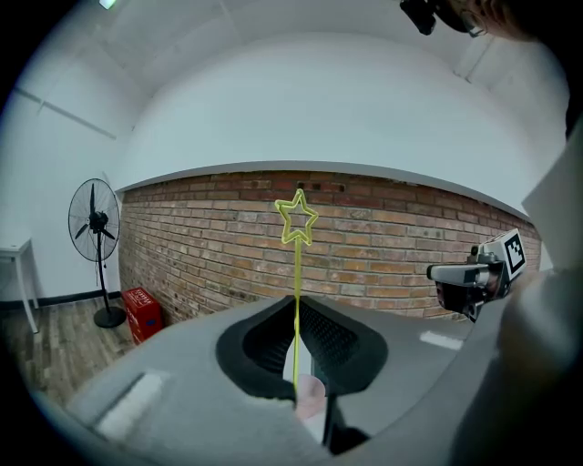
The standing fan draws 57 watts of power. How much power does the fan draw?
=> The fan draws 57 watts.
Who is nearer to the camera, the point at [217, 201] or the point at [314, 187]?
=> the point at [314, 187]
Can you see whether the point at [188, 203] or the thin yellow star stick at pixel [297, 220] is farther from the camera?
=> the point at [188, 203]
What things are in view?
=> Star-topped stick, gripper, fan, red box, brick wall, table
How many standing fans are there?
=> One
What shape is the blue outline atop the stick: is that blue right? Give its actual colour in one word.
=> Yellow
